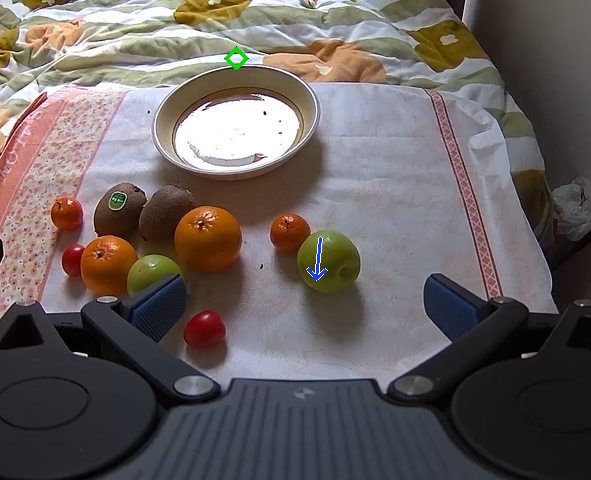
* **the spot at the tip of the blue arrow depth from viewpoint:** 31.0 cm
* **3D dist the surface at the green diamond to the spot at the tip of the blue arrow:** 69.3 cm
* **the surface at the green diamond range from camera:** 80.6 cm
